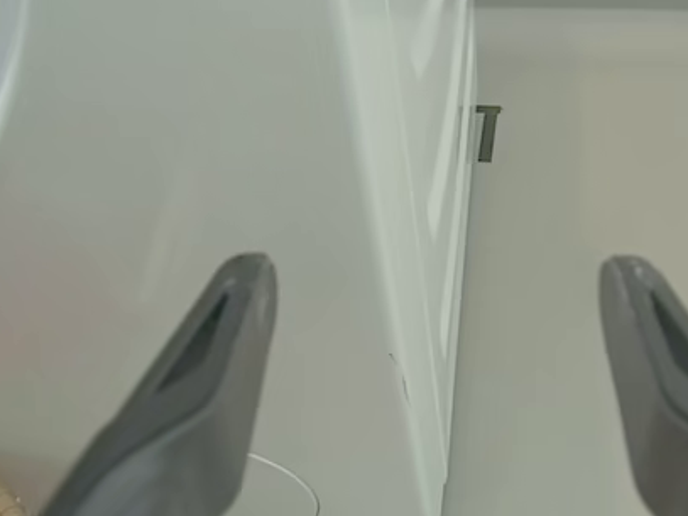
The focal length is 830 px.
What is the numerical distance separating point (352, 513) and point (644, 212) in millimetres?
342

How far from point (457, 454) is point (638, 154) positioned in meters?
0.306

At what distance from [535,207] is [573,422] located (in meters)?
0.189

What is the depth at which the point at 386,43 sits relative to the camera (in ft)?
0.825

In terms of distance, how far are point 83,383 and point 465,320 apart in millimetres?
285

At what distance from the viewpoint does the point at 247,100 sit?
0.224 meters

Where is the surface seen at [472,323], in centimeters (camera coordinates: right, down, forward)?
(8.5, 4.3, 55.7)

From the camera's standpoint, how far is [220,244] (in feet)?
0.885

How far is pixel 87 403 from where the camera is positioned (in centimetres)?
35.4

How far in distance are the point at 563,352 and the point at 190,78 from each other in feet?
1.240

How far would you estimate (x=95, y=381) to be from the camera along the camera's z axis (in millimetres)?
339

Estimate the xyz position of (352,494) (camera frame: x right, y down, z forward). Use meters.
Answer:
(0.004, 0.105, 0.382)

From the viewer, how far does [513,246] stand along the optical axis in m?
0.603

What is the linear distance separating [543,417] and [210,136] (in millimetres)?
337

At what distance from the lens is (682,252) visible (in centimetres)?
58.3

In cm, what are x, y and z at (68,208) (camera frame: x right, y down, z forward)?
(-8.6, -1.6, 26.7)

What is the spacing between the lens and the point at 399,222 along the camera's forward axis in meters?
0.280

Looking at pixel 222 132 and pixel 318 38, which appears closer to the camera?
pixel 318 38

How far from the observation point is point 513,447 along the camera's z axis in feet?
1.613
